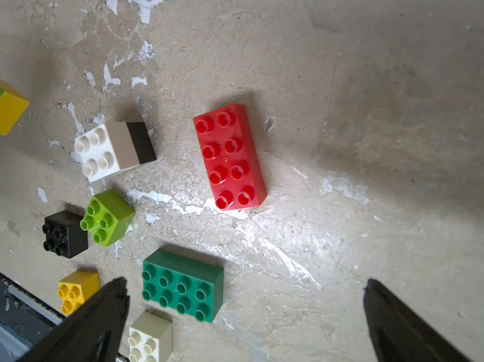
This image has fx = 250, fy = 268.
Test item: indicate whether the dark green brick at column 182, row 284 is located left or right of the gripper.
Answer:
left
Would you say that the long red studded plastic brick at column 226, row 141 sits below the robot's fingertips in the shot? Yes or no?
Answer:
no
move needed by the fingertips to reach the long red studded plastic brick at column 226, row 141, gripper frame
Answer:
1.0 cm left, then 2.5 cm up, then 8.0 cm forward
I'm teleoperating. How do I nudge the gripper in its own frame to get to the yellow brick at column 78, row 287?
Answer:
15.5 cm left, then 12.1 cm down, then 9.2 cm forward
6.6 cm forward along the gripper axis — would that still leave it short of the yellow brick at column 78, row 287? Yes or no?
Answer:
yes
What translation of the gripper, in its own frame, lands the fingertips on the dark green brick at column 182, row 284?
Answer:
4.4 cm left, then 7.3 cm down, then 6.0 cm forward
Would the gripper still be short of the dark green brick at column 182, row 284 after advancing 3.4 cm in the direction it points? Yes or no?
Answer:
yes
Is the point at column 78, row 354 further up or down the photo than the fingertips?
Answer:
down
